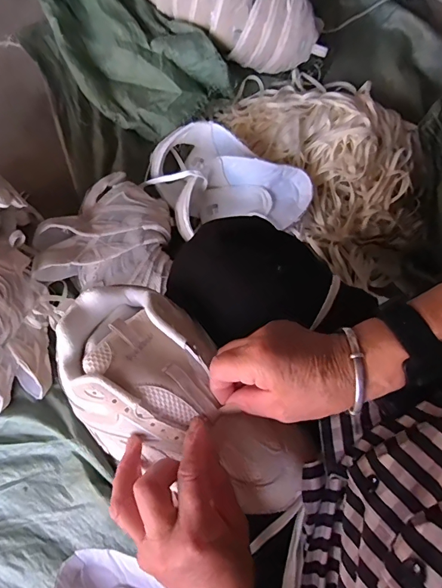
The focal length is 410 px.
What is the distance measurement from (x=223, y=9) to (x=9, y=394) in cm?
80.2

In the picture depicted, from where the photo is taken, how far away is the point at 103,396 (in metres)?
0.31

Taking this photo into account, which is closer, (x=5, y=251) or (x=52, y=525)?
(x=5, y=251)

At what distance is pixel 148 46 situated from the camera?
78.1 centimetres

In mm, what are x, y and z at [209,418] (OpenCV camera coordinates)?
(-9, 101, 329)

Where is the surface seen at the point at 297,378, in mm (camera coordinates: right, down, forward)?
(52, 58, 279)

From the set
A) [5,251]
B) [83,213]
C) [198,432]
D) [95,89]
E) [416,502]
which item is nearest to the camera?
[416,502]

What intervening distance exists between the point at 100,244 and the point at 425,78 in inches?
30.47

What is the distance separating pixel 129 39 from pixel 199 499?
0.82 metres

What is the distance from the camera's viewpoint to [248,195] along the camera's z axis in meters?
0.73

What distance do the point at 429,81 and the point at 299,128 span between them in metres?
0.37

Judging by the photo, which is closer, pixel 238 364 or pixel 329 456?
pixel 238 364

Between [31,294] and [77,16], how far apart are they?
651 mm

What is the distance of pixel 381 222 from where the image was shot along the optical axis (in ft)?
2.47

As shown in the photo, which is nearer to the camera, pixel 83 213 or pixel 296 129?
pixel 83 213

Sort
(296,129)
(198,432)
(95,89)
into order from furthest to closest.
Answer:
(95,89), (296,129), (198,432)

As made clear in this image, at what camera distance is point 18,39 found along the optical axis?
85.6 cm

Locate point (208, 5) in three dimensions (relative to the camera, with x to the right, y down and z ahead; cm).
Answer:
(-2.3, -54.3, 76.3)

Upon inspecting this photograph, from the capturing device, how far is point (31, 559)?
68.7 cm

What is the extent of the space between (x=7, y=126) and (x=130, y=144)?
0.787ft

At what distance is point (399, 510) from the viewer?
0.26 metres

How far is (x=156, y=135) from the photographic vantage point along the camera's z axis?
2.692ft

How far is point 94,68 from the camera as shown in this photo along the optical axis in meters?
0.83
